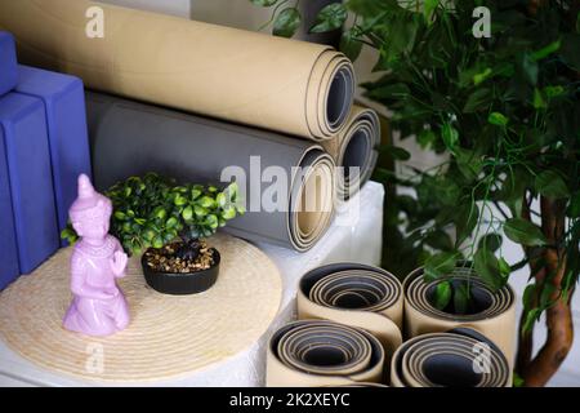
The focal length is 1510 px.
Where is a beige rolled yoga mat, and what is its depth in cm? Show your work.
Position in the image: (450, 362)
Edge pixels: (392, 362), (508, 363)
Size in the image = √((508 - 392)² + (363 - 362)²) = 116 px
Physical size ≈ 12.9 cm
Distance from the camera = focal length × physical size / size in the image = 1510 × 12.9 / 116 = 167.9 cm
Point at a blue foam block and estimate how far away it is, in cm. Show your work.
Position in the image: (61, 130)
Edge pixels: (50, 72), (65, 226)
Size in the image = √((65 - 50)² + (226 - 72)²) = 155 px
Physical size ≈ 18.5 cm
Distance from the camera = focal length × physical size / size in the image = 1510 × 18.5 / 155 = 180.2 cm
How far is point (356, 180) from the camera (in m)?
2.016
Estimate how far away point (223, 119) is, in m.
1.897
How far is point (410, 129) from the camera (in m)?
2.171
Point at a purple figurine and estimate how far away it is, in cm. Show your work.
Position in the image: (96, 267)
Edge pixels: (85, 176), (99, 334)
Size in the image = √((99 - 85)² + (334 - 176)²) = 159 px
Physical size ≈ 17.8 cm
Distance from the camera = focal length × physical size / size in the image = 1510 × 17.8 / 159 = 169.0 cm
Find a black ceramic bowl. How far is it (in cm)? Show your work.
Position in the image: (182, 279)
Edge pixels: (146, 280), (217, 276)
Size in the image = √((217 - 146)² + (280 - 276)²) = 71 px
Physical size ≈ 8.4 cm
Distance from the camera = focal length × physical size / size in the image = 1510 × 8.4 / 71 = 178.6 cm
